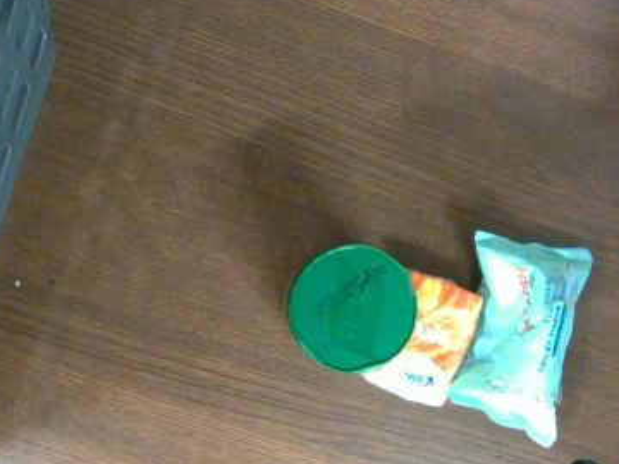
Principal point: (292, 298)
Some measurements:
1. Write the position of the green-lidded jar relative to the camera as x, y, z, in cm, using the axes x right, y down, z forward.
(3.1, -0.1, 28.6)
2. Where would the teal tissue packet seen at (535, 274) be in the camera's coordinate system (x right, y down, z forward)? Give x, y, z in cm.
(15.0, -1.5, 34.1)
